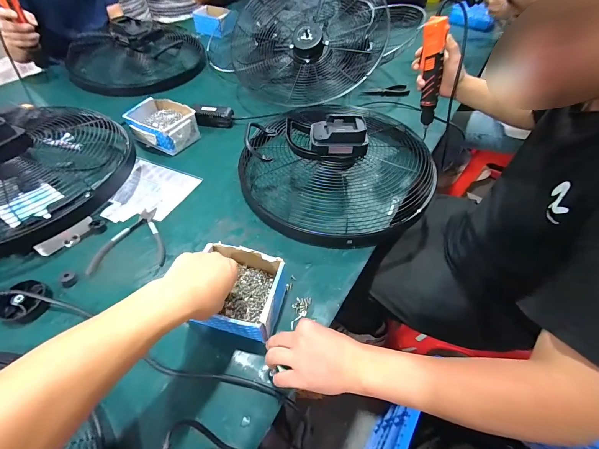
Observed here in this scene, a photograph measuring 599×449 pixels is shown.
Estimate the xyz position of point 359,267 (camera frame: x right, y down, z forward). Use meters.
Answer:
(0.107, 0.076, 0.520)

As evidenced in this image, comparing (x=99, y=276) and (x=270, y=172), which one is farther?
(x=270, y=172)

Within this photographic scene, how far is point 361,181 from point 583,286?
0.436 meters

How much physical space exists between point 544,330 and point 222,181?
2.004 ft

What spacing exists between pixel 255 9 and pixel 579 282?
38.97 inches

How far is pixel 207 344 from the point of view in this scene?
42.3cm

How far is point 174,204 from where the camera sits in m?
0.617

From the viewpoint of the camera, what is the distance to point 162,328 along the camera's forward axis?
28.1 centimetres

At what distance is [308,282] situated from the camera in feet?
1.641

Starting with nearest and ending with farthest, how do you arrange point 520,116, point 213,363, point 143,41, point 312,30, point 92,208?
point 213,363 → point 92,208 → point 520,116 → point 312,30 → point 143,41

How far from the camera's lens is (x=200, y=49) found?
101.4 cm

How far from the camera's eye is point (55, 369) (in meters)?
0.219

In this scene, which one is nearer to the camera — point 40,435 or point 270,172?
point 40,435

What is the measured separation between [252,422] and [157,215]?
0.419 m

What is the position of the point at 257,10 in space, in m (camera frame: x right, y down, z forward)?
(-0.125, -0.637, 0.865)

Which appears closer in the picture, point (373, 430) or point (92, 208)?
point (92, 208)

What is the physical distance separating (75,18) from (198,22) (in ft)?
1.448

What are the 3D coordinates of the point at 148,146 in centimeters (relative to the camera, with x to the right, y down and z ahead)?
(-38.2, -19.6, 73.5)

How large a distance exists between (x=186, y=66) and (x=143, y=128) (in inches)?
15.28

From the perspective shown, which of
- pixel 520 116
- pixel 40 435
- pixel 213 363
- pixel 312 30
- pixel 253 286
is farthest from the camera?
pixel 312 30

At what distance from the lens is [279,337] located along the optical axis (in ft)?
1.264

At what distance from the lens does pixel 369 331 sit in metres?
0.883

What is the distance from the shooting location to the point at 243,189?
2.111 feet
